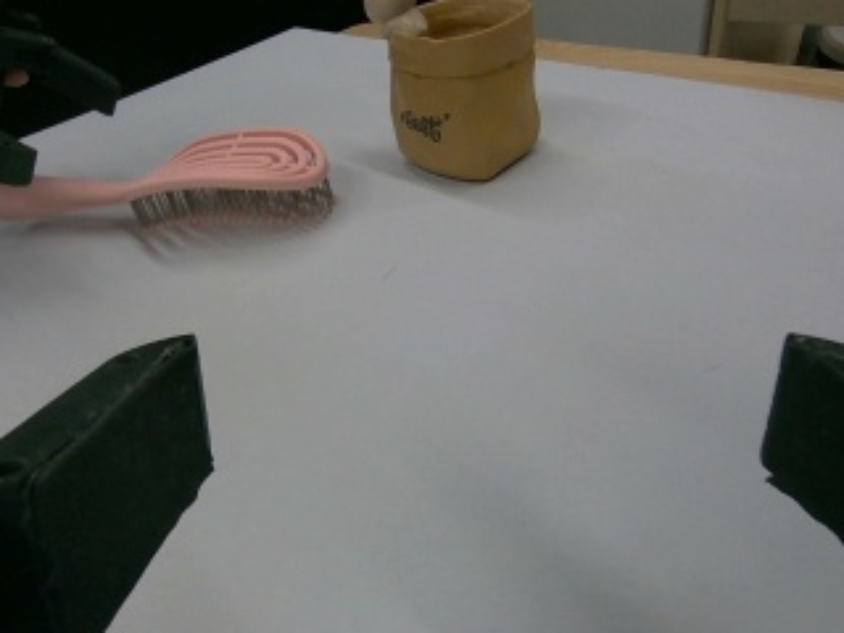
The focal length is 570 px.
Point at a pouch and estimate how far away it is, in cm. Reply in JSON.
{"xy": [465, 85], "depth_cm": 27.9}
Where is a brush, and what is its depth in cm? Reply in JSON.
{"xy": [183, 178], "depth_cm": 30.8}
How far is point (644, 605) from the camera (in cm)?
14.2
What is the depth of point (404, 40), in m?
0.281
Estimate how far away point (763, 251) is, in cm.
23.4
